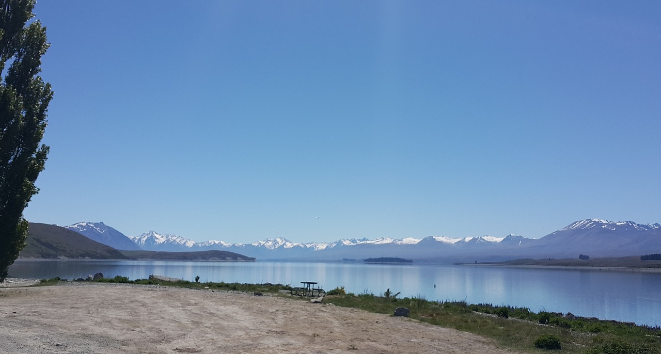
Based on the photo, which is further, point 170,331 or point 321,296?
point 321,296

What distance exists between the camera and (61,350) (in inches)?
478

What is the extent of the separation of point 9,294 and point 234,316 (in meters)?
11.5

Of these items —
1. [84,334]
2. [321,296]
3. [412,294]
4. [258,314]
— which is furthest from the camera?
[412,294]

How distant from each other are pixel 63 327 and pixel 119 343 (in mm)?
2502

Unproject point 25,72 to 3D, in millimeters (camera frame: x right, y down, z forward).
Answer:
(-16081, -5515, 24641)

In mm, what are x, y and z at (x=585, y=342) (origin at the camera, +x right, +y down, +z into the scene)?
(10363, 6730, 19000)

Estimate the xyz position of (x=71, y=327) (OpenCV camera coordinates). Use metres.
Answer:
(-8.21, 4.78, 14.78)

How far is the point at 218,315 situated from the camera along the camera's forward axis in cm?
1959

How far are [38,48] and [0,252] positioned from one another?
10941 mm

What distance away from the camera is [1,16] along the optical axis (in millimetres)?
24875

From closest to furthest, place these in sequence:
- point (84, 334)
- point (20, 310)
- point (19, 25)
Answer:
point (84, 334)
point (20, 310)
point (19, 25)

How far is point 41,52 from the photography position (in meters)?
25.4

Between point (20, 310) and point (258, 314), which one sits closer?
point (20, 310)

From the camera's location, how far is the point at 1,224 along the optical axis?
22.4m

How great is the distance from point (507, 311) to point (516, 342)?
10.4 metres

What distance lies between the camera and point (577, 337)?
20297 millimetres

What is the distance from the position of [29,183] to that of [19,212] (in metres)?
1.48

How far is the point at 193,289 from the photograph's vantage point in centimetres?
2888

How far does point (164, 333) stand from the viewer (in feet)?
51.3

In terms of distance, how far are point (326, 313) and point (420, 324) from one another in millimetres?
4481

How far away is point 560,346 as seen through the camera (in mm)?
17562

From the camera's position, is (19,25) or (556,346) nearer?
(556,346)
